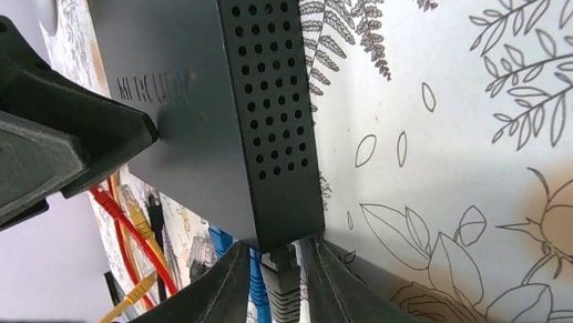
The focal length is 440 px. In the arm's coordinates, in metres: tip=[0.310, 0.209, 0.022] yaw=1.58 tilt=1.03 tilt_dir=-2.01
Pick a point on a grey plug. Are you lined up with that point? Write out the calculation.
Grey plug: at (283, 282)
Where the gripper would land if it went straight down: (278, 249)
Error right in the picture ≈ 0.006 m
Error up in the picture ≈ -0.009 m
Picture right, in the arm's axes = (cos(yaw), sin(yaw)) = (cos(1.58), sin(1.58)) = (-0.009, 1.000)
Picture up, in the arm's axes = (-sin(yaw), cos(yaw)) = (-1.000, -0.009)
Move = error right * picture right + error up * picture up = 0.006 * (-0.009, 1.000) + (-0.009) * (-1.000, -0.009) = (0.009, 0.006) m
Target = tip + move = (0.310, 0.209) + (0.009, 0.006) = (0.319, 0.215) m
Length of the move = sqrt(0.009^2 + 0.006^2) = 0.011 m
Lined up (within 0.02 m)? 0.011 < 0.02, so yes
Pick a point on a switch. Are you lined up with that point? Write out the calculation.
Switch: at (206, 89)
Where the gripper would land if it went straight down: (278, 249)
Error right in the picture ≈ -0.019 m
Error up in the picture ≈ 0.053 m
Picture right, in the arm's axes = (cos(yaw), sin(yaw)) = (cos(1.58), sin(1.58)) = (-0.009, 1.000)
Picture up, in the arm's axes = (-sin(yaw), cos(yaw)) = (-1.000, -0.009)
Move = error right * picture right + error up * picture up = -0.019 * (-0.009, 1.000) + 0.053 * (-1.000, -0.009) = (-0.053, -0.019) m
Target = tip + move = (0.310, 0.209) + (-0.053, -0.019) = (0.257, 0.190) m
Length of the move = sqrt((-0.053)^2 + (-0.019)^2) = 0.056 m
Lined up (within 0.02 m)? 0.056 >= 0.02, so no
